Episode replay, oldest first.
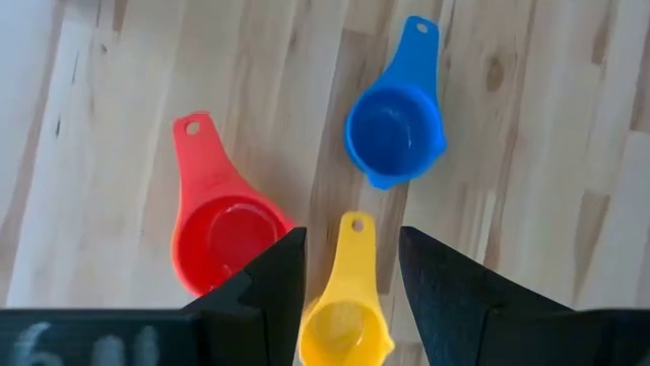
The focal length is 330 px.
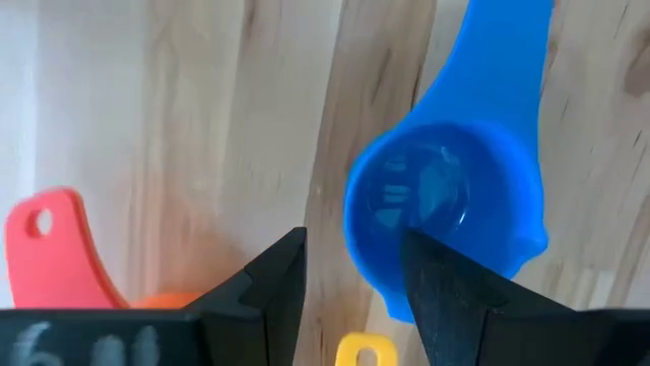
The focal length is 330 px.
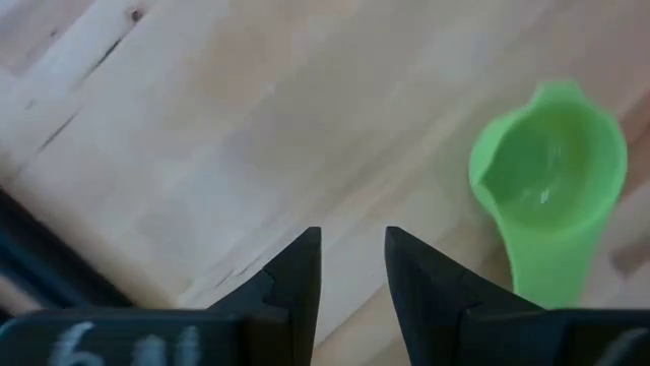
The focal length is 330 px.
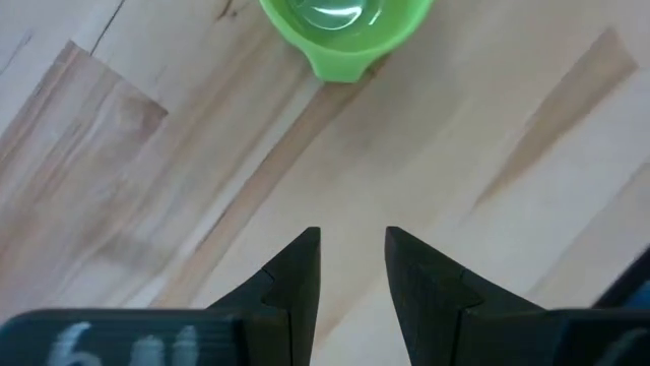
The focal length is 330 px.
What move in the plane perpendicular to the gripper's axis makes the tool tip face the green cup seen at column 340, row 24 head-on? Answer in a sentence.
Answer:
Move the gripper 0.2 inches left and 2.8 inches up.
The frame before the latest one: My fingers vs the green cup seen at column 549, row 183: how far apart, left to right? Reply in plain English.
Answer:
4.3 inches right to line up with the green cup seen at column 549, row 183.
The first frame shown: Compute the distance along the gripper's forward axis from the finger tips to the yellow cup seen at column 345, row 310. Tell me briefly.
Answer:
5.5 inches in the pointing direction.
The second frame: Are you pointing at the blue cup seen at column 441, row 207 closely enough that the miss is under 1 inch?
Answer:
no
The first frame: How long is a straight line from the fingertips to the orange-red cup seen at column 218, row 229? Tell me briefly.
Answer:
7.3 inches, roughly.
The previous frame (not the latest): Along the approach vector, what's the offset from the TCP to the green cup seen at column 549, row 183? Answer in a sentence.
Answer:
I'd say 2.7 inches.
